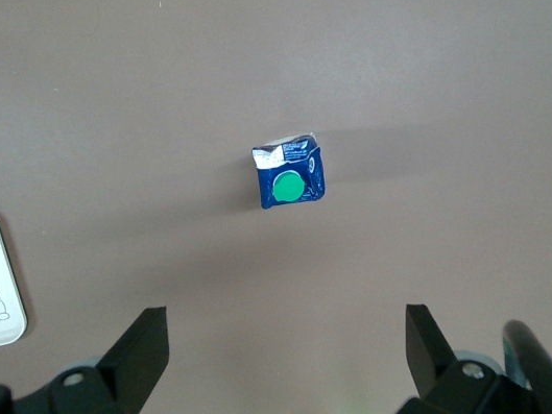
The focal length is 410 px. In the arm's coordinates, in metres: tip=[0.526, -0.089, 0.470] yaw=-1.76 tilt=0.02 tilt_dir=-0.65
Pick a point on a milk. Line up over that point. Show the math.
Milk: at (289, 176)
Spot straight below the gripper: (298, 196)
Gap right in the picture ≈ -0.009 m
Gap up in the picture ≈ 0.022 m
Picture right, in the arm's axes = (cos(yaw), sin(yaw)) = (cos(-1.76), sin(-1.76)) = (-0.188, -0.982)
Picture up, in the arm's axes = (-sin(yaw), cos(yaw)) = (0.982, -0.188)
Move = gap right * picture right + gap up * picture up = -0.009 * (-0.188, -0.982) + 0.022 * (0.982, -0.188) = (0.023, 0.005) m
New position = tip + move = (0.526, -0.089) + (0.023, 0.005) = (0.549, -0.084) m
Length of the move = sqrt(0.023^2 + 0.005^2) = 0.024 m
Already lined up (within 0.02 m)? 0.024 >= 0.02, so no
